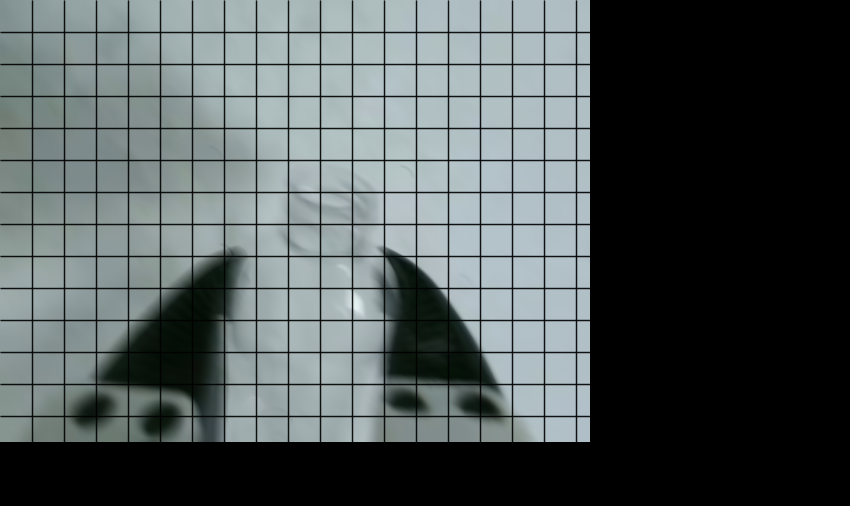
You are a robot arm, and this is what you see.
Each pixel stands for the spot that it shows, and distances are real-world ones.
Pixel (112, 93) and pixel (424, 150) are 0.13 m apart.
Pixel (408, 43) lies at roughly 0.18 m from the camera.
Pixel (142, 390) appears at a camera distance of 0.08 m.
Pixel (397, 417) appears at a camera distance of 0.07 m.
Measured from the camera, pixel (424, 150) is 0.18 m away.
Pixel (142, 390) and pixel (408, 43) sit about 0.16 m from each other.
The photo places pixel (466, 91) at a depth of 0.19 m.
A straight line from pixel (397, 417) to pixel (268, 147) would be 0.11 m long.
